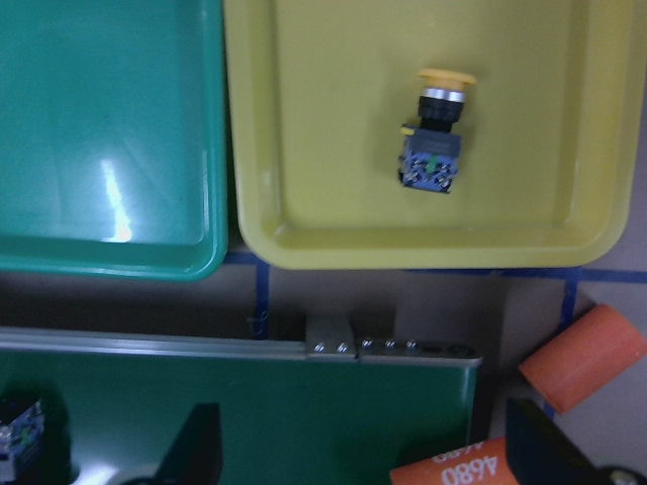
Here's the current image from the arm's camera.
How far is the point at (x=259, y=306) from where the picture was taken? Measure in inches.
14 inches
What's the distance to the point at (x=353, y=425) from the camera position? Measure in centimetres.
31 centimetres
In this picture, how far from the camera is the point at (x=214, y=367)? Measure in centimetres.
30 centimetres
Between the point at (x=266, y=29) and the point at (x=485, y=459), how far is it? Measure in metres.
0.31 metres
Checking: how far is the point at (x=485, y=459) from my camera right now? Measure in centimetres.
28 centimetres
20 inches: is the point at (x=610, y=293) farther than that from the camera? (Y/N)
N
